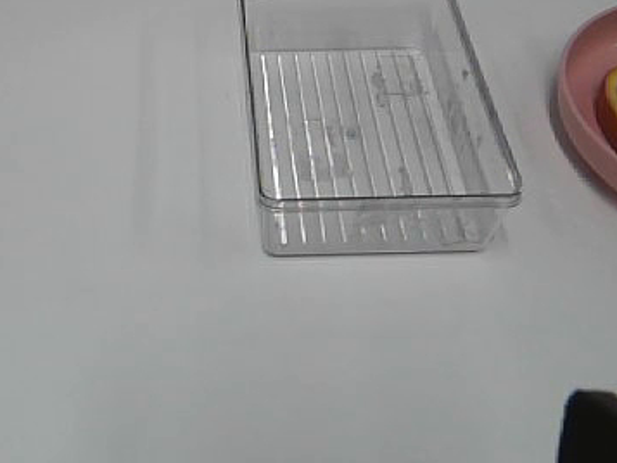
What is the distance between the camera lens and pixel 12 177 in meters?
0.477

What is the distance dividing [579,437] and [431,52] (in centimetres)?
47.1

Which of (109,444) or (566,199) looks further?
(566,199)

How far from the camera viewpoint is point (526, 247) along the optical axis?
0.480m

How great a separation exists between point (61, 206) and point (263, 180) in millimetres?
116

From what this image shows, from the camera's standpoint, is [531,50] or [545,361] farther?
[531,50]

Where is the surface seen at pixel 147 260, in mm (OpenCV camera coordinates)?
(-86, 15, 449)

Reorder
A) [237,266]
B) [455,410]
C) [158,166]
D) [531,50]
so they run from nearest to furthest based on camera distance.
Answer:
[455,410], [237,266], [158,166], [531,50]

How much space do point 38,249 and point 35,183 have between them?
4.9cm

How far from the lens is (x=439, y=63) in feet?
1.813

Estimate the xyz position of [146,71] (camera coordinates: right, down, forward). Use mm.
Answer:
(-105, -104, 547)

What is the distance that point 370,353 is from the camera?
42.6 cm

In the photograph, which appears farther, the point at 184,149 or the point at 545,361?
the point at 184,149

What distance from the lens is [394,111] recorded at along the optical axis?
54.3 cm

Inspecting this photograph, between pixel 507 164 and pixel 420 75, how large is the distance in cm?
13.5

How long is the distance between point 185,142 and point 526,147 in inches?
8.04

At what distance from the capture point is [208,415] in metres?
0.394

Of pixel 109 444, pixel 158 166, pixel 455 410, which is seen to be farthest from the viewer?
pixel 158 166

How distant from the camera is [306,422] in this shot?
1.303 feet

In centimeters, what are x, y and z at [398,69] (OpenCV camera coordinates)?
(5.8, -10.6, 56.9)

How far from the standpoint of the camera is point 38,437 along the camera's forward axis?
0.378 metres

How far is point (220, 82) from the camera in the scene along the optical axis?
547 mm

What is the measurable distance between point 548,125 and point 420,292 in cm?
16.0
